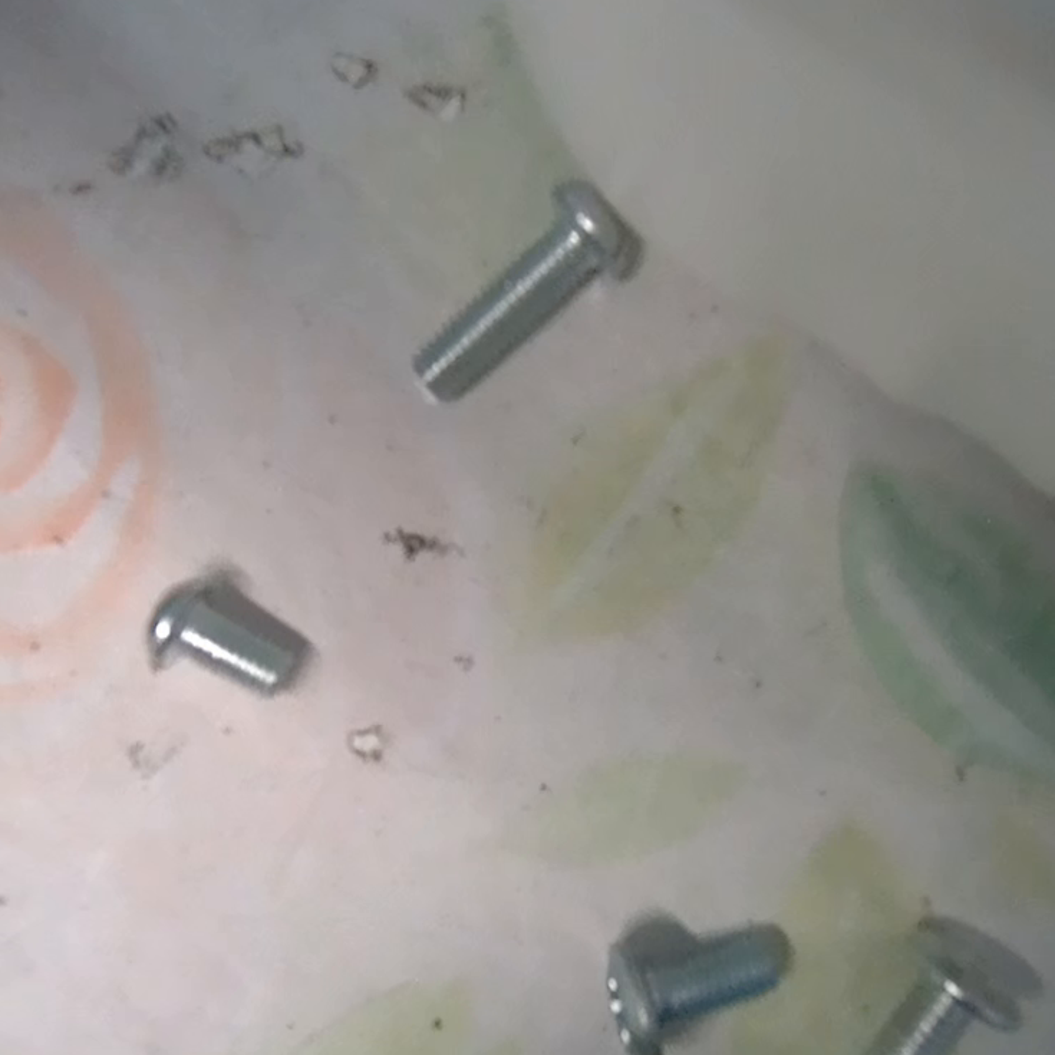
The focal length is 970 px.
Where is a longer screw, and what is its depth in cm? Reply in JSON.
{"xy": [593, 246], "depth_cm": 10.0}
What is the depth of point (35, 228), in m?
0.10
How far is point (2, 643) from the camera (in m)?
0.10
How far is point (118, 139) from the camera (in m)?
0.10
